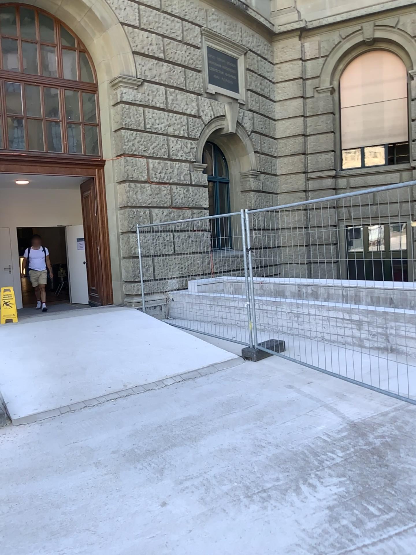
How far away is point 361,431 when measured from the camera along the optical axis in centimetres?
372

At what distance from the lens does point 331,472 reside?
123 inches

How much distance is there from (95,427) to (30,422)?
704 mm

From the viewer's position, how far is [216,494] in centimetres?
298

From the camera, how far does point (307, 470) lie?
318 cm

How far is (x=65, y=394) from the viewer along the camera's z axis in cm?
485

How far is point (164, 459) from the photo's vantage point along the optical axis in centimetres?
351

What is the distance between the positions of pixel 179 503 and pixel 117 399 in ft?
7.07

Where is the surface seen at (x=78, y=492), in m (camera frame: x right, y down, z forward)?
(-0.88, 1.51, 3.15)

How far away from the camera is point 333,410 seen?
4.22 m

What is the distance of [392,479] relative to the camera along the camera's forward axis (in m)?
2.99

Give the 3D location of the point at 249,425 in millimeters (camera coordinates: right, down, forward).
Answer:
(368, 1342, 4031)

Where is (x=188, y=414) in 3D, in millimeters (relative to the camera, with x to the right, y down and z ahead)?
(-176, 1351, 4367)

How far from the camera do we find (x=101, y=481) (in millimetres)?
3271
